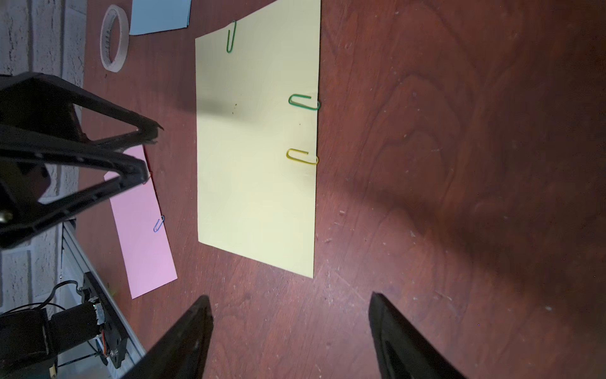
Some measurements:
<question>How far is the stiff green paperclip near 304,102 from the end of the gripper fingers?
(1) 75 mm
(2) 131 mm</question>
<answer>(2) 131 mm</answer>
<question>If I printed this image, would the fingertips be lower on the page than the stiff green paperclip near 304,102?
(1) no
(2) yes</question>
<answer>(2) yes</answer>
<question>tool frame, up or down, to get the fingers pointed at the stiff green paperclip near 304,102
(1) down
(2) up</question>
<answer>(2) up</answer>
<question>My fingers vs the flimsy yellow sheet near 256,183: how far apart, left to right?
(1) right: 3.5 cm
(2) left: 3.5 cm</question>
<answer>(2) left: 3.5 cm</answer>
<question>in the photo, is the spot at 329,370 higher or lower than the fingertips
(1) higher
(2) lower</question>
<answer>(2) lower</answer>
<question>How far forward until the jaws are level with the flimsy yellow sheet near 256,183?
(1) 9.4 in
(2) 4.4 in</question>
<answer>(2) 4.4 in</answer>
